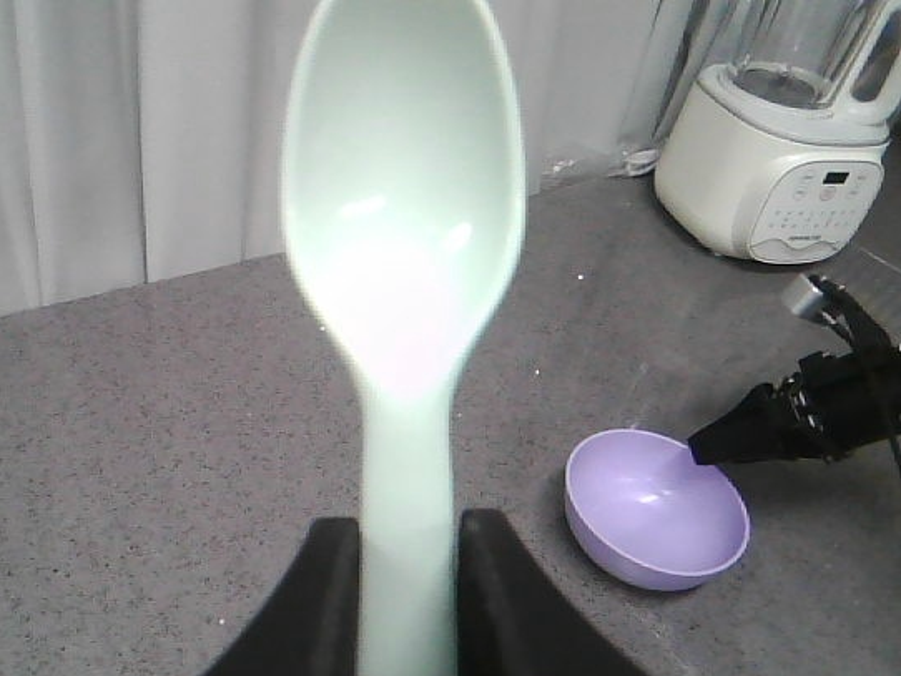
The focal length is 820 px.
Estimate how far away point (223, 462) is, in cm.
63.7
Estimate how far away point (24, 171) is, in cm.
66.5
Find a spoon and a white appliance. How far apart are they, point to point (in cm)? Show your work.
Spoon: pixel (401, 148), depth ≈ 15.9 cm
White appliance: pixel (772, 173), depth ≈ 87.7 cm
Difference across the image ≈ 42.3 cm
Depth difference = 87.7 - 15.9 = 71.8 cm
Straight-line distance = sqrt(difference across the image^2 + depth difference^2) = sqrt(42.3^2 + 71.8^2) = 83.3 cm
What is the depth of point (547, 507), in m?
0.64
